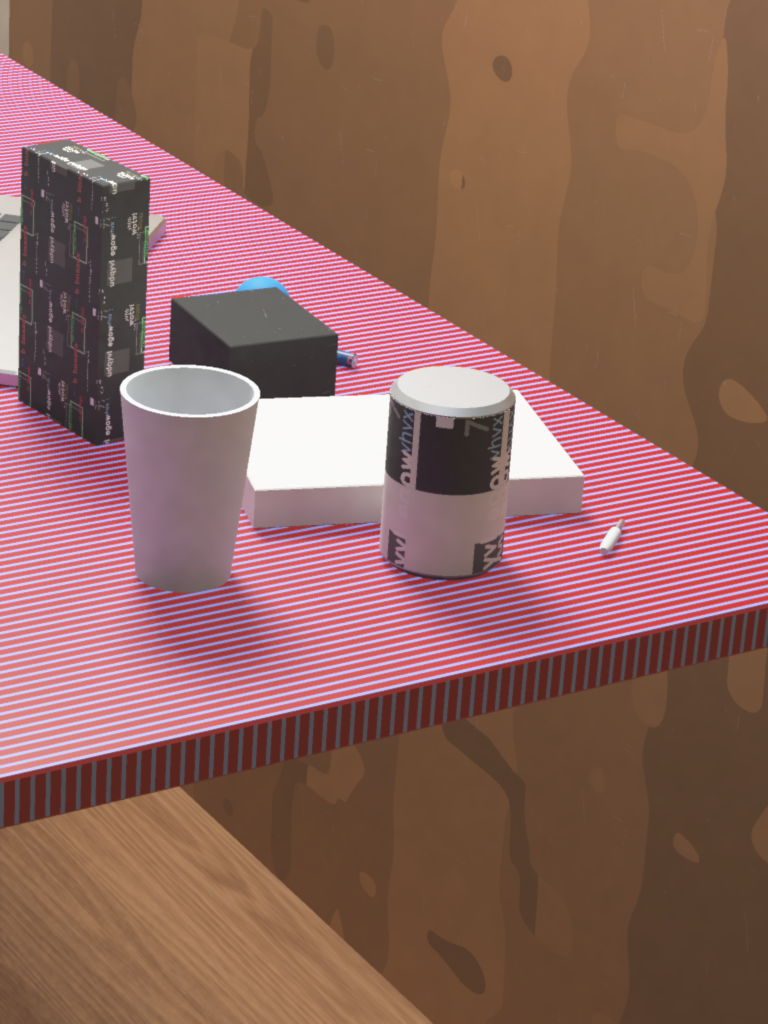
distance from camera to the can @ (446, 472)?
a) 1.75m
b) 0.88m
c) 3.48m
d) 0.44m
a
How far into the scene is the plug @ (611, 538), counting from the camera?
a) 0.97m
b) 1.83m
b
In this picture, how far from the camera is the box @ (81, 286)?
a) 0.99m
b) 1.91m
b
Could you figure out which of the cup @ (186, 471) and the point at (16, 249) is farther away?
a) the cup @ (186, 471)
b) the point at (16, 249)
b
